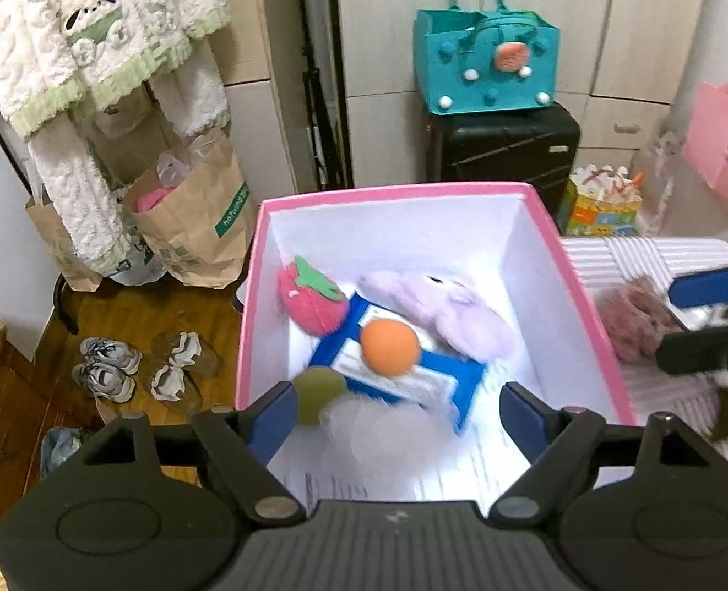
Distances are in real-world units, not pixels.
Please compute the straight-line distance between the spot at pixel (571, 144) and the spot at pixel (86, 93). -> Around 100.1 cm.
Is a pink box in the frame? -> Yes.
